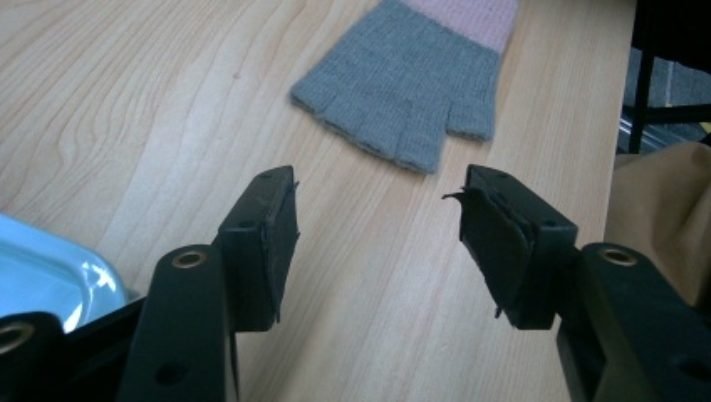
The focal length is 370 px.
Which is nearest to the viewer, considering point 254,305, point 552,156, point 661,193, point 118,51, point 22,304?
point 254,305

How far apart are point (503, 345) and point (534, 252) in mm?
126

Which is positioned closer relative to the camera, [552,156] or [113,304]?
[113,304]

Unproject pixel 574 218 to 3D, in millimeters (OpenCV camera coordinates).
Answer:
(130, 10, 215)

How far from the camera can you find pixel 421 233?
19.3cm

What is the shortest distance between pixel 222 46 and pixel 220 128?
56mm

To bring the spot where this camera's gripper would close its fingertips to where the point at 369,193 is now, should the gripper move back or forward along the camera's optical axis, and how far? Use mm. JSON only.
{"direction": "forward", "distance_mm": 84}

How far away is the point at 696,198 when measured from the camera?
240 mm

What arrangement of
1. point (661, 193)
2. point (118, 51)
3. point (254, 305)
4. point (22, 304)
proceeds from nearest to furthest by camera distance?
point (254, 305), point (22, 304), point (118, 51), point (661, 193)

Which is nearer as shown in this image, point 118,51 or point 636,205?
point 118,51

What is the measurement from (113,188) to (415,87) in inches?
6.82

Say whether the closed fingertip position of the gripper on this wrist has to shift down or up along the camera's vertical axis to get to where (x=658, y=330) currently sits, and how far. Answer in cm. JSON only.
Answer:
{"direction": "down", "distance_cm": 1.8}

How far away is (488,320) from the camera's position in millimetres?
183

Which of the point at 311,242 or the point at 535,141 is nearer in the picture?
the point at 311,242

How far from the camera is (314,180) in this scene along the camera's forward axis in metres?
0.192

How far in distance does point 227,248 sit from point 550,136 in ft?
0.741

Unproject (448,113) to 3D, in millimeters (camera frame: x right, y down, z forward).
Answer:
(57, -54, 224)

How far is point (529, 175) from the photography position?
0.721 feet

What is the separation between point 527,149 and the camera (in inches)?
8.92

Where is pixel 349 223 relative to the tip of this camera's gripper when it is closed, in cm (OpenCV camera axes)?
(-1.3, 1.0, 7.5)

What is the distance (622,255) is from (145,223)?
0.179 m

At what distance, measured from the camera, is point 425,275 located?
0.185m

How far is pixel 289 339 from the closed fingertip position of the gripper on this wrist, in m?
0.088

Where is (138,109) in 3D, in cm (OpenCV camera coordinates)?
(-11.3, -4.8, 18.8)

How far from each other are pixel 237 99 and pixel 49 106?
0.090 meters

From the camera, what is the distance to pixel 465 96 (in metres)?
0.232

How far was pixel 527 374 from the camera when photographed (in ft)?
0.582
